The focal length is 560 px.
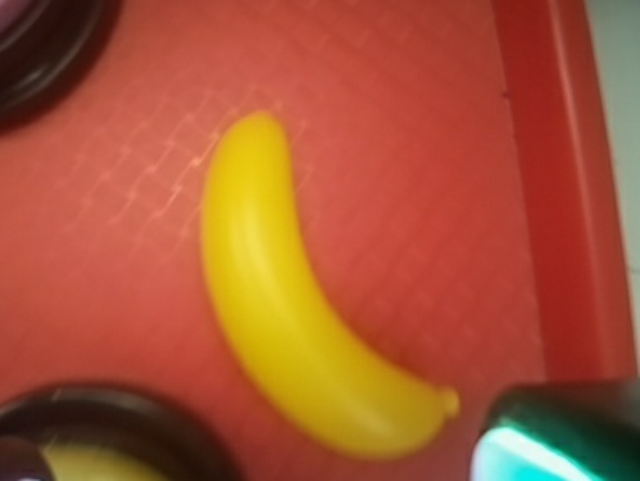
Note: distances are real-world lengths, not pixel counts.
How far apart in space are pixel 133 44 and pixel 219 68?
0.89 inches

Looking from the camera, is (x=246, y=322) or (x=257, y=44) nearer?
(x=246, y=322)

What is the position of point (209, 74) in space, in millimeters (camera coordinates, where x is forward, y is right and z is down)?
(141, -28, -42)

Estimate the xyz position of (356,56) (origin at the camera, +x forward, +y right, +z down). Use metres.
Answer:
(0.148, 0.010, -0.048)

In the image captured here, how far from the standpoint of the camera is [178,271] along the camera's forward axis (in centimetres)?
13.9

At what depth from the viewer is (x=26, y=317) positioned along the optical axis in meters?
0.132

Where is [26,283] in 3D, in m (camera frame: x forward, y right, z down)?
(0.133, -0.074, 0.010)

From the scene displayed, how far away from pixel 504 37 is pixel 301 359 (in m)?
0.101

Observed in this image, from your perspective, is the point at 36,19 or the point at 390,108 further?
the point at 390,108

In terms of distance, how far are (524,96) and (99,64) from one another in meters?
0.109

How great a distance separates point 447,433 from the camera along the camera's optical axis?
148mm

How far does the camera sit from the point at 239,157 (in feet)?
0.417

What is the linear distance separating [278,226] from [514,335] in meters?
0.073

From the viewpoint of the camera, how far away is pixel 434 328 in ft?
0.484

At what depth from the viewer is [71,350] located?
134 mm

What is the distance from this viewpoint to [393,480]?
146 millimetres

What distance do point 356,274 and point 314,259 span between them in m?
0.012

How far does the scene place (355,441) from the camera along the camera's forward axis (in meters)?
0.126

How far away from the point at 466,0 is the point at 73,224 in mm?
119

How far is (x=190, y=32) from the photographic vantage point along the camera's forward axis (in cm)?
14.2

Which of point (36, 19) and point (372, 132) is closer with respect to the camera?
point (36, 19)
